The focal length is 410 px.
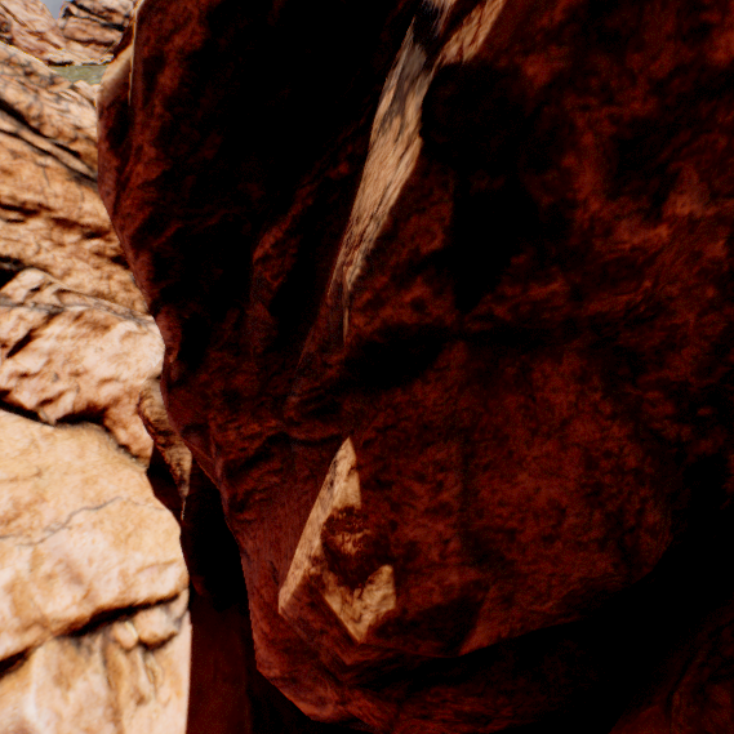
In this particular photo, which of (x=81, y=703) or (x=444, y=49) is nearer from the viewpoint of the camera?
(x=444, y=49)

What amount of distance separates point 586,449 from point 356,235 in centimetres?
230

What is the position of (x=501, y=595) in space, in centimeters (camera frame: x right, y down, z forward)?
(99, 170, 312)

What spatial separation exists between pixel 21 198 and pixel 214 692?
61.7ft

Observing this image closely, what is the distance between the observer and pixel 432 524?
2922 millimetres

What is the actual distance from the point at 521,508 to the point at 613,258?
176 cm

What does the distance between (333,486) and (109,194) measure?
4.63m

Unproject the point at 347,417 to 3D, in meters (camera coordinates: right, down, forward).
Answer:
(-0.17, 0.43, 3.53)

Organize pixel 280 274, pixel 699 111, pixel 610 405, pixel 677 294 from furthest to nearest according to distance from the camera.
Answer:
1. pixel 280 274
2. pixel 610 405
3. pixel 677 294
4. pixel 699 111

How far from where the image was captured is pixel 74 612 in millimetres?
8520

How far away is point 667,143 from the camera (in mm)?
2103

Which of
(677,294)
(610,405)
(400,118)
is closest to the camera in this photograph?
(400,118)

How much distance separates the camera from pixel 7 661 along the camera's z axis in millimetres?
7908

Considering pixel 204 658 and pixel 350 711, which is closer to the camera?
pixel 350 711

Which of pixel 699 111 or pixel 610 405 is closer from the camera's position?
pixel 699 111

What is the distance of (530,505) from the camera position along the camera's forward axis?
3.00 m

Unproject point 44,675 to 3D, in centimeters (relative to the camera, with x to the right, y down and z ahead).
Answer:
(-644, 615, 794)

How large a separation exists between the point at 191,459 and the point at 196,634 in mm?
3763

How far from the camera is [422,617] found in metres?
2.98

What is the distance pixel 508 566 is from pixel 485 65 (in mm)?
3111

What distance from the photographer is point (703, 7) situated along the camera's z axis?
1.82 metres

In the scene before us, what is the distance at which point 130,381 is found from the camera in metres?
13.5

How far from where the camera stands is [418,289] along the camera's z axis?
8.48 ft
